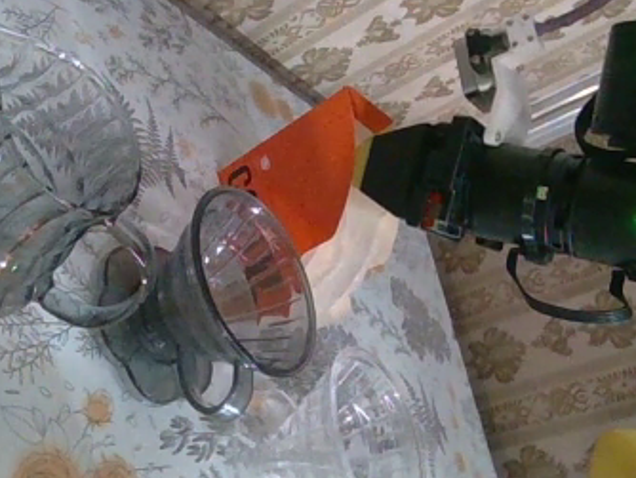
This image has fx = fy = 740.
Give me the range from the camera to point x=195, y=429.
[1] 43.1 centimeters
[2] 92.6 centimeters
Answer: 1
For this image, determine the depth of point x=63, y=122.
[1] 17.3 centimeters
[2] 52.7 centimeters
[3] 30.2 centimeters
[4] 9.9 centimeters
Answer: 3
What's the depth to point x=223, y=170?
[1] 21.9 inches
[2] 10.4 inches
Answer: 1
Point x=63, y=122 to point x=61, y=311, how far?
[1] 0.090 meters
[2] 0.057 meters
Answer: 1
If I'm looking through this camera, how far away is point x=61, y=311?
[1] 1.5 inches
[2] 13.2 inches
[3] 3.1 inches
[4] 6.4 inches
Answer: 2
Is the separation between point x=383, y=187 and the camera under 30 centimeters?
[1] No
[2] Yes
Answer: 1
